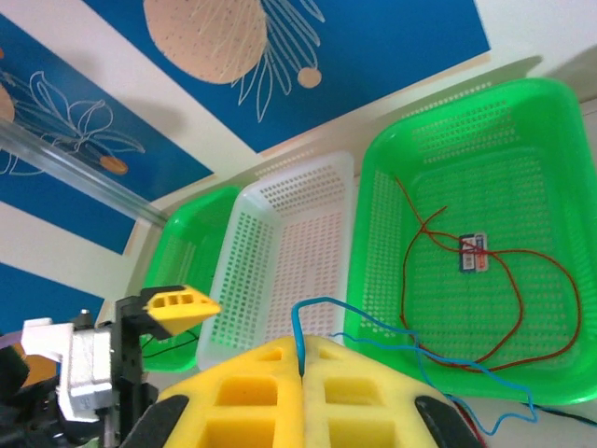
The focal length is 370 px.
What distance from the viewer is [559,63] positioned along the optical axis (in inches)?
18.53

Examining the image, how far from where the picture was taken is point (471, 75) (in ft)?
1.649

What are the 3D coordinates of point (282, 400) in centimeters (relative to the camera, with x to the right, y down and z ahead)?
(-0.3, 3.1, 6.4)

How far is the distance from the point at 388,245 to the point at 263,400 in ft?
1.544

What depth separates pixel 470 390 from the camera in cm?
33.2

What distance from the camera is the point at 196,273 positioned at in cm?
86.6

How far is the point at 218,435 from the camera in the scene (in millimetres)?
62

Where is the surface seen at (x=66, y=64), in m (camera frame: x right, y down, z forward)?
(-0.368, -0.255, 0.581)

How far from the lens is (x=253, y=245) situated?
0.698 meters

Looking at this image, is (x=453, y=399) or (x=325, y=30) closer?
(x=453, y=399)

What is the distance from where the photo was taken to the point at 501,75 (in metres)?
0.496

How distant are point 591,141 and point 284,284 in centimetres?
49.8

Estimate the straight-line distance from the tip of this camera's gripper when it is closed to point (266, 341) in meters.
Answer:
0.563

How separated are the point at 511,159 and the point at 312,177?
0.306 metres

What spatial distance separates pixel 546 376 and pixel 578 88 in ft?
1.269

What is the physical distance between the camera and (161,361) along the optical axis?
680mm

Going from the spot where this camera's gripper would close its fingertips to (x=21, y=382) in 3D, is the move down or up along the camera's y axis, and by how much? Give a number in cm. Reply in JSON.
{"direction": "down", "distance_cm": 8.6}

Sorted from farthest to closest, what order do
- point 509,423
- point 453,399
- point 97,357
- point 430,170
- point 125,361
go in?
1. point 430,170
2. point 453,399
3. point 509,423
4. point 125,361
5. point 97,357

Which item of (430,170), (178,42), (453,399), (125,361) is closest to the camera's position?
(125,361)

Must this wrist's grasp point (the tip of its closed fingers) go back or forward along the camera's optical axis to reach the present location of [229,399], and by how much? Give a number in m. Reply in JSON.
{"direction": "back", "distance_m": 0.021}

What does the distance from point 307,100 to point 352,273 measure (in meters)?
0.287

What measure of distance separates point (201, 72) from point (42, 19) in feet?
0.742

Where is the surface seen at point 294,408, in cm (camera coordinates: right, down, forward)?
(0.0, 3.1, 6.2)

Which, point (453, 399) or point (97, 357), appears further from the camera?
point (453, 399)

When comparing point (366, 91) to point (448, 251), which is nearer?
point (448, 251)

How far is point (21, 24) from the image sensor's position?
52.9 centimetres

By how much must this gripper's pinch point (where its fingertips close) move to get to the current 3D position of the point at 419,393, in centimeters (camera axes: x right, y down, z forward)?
(2.1, -0.3, -2.9)
